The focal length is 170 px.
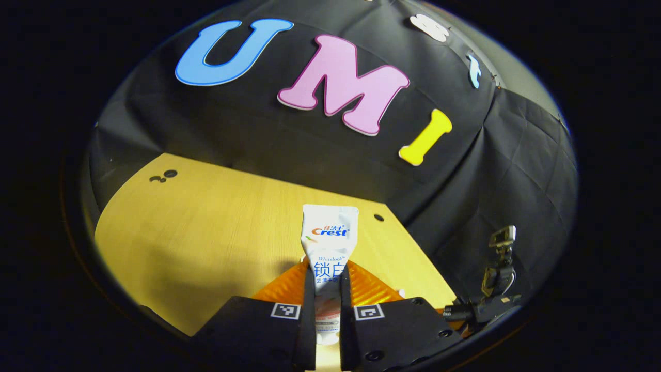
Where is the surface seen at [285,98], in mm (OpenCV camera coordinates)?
(-128, -304, 400)

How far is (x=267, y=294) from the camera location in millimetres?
84

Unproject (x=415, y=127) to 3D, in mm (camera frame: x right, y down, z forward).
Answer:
(336, -280, 542)

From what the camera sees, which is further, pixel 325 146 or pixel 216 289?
pixel 325 146

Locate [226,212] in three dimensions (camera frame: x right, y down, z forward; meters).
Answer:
(-0.281, 0.068, 0.386)

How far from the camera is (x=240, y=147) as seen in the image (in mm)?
489

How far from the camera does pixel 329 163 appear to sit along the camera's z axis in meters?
0.604

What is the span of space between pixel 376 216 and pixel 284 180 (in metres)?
0.431

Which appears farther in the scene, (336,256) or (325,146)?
(325,146)

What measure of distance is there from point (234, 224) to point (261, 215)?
90 mm

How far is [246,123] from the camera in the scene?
0.429m

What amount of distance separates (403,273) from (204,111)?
0.870m

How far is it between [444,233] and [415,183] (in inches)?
15.63

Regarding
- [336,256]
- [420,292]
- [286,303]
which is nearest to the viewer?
[286,303]

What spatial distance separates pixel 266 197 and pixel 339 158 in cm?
30.3

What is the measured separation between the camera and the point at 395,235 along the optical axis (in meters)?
0.628

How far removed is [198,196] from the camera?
1.232 feet

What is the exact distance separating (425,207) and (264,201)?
84.7 centimetres

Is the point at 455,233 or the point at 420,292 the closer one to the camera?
the point at 420,292

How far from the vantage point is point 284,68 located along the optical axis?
0.329m

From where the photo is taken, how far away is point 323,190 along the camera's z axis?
0.694 meters

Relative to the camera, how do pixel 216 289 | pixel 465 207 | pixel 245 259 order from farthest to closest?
1. pixel 465 207
2. pixel 245 259
3. pixel 216 289

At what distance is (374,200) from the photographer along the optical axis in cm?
79.7
